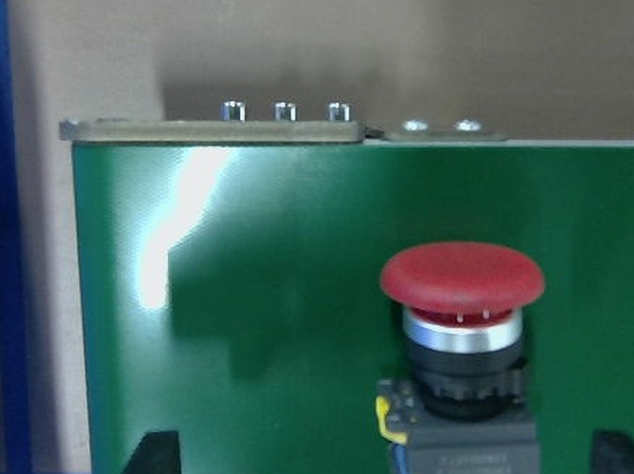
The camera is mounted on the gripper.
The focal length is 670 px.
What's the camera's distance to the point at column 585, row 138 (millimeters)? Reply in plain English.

Seen from the camera, the point at column 585, row 138 lies at a depth of 247 millimetres.

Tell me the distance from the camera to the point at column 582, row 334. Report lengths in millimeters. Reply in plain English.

From the viewpoint of this photo, the point at column 582, row 334 is 191 millimetres away.

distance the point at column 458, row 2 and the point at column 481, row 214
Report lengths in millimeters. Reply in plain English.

Measured in 3D, the distance from the point at column 458, row 2 to the point at column 481, row 214 is 96 millimetres.

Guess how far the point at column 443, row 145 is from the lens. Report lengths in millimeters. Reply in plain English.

The distance between the lens and the point at column 443, row 145 is 179 millimetres.

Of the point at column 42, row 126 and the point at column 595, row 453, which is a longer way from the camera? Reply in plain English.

When the point at column 42, row 126 and the point at column 595, row 453 are compared by camera distance, the farther is the point at column 42, row 126.

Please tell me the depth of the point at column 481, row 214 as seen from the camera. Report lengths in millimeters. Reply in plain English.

From the viewpoint of this photo, the point at column 481, row 214 is 183 millimetres away.

